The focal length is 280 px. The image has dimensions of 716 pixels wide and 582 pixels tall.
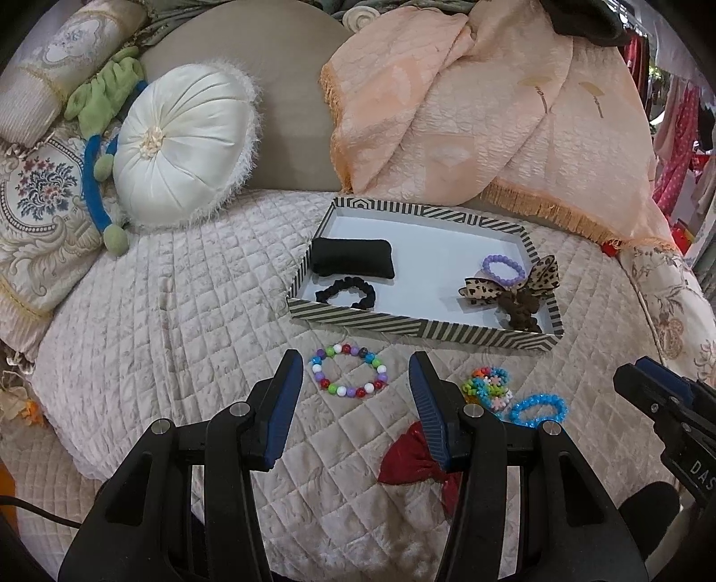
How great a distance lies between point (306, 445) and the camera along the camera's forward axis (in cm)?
21.9

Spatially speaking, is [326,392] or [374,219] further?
[374,219]

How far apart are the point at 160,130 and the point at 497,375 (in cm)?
68.9

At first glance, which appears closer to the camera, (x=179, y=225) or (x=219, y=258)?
(x=219, y=258)

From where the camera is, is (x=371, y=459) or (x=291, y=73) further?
(x=291, y=73)

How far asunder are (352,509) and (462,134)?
0.55 meters

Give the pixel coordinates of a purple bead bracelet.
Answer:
(503,269)

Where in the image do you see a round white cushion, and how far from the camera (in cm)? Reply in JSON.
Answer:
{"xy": [181, 145], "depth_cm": 38.5}

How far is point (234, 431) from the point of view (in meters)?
0.07

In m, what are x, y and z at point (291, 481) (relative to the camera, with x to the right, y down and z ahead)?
(-0.055, 0.164, 0.196)

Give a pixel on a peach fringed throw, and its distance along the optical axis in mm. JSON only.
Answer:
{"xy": [492, 111], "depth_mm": 369}

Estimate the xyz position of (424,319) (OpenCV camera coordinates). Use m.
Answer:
(0.072, 0.027, 0.274)

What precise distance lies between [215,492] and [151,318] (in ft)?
1.22

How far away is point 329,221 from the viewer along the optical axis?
0.42 meters

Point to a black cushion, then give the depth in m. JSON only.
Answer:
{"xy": [353, 258], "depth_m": 0.347}

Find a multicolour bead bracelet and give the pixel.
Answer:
(350,370)

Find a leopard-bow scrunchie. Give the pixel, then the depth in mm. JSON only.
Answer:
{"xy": [519, 293], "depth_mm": 313}

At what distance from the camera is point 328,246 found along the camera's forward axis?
35.1 centimetres

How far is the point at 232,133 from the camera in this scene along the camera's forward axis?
406 mm

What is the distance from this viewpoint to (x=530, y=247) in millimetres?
376

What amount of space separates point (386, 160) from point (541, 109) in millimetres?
323

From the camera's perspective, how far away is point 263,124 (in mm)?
493

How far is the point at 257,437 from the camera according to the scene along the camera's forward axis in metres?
0.07
